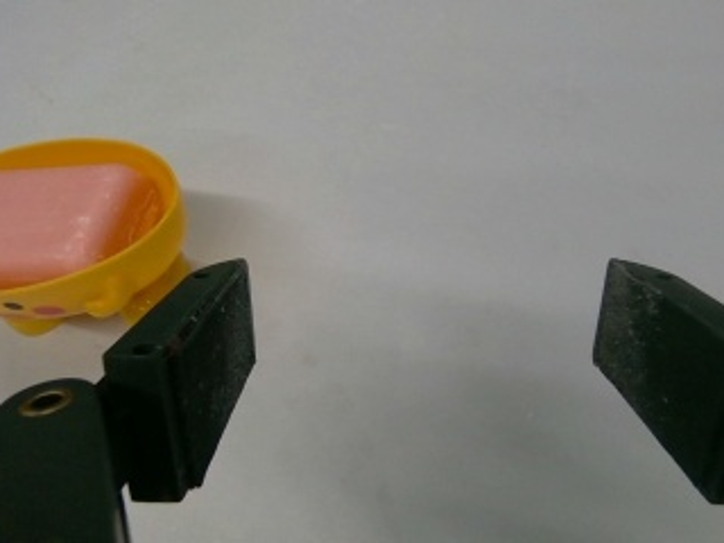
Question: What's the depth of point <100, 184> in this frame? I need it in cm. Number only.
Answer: 19.4

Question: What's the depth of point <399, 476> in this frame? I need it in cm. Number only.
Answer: 16.4

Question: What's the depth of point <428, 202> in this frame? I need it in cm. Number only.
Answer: 22.5

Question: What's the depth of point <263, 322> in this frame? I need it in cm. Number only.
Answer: 20.8

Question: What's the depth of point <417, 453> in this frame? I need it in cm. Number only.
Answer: 16.7

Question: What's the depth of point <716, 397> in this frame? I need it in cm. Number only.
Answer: 6.9

